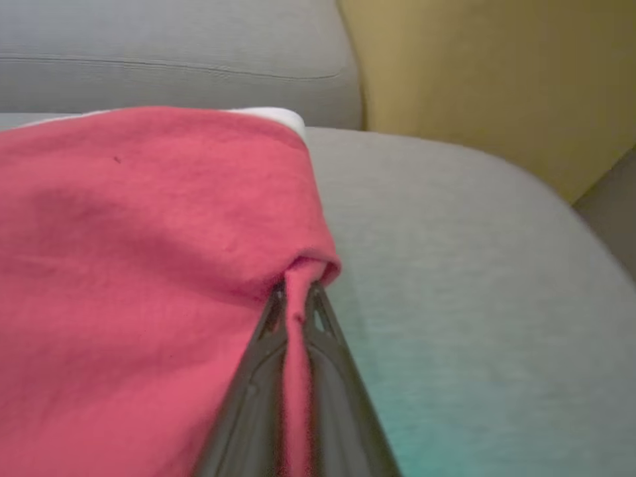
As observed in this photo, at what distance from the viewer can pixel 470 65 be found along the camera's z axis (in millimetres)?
331

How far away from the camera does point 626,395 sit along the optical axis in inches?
5.89

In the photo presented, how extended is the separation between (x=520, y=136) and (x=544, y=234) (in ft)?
0.661

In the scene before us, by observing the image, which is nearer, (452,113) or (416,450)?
(416,450)

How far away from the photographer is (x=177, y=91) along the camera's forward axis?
35.1 centimetres

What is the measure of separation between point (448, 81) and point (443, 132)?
5.1cm

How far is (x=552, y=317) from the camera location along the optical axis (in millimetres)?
170

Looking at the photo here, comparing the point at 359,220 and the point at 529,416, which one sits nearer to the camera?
the point at 529,416

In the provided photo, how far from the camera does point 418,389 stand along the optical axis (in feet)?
0.416

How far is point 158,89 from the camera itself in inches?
13.61

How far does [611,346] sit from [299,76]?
1.208ft

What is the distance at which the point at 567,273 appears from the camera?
19.7 centimetres

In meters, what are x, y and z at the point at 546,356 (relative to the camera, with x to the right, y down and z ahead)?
(0.106, 0.055, 0.152)

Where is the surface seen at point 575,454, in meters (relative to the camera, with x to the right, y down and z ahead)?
(0.102, 0.085, 0.125)

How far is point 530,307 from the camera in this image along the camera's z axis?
17.1 centimetres

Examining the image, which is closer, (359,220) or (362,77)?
(359,220)

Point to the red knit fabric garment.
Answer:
(67, 264)

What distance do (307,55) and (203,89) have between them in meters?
0.135
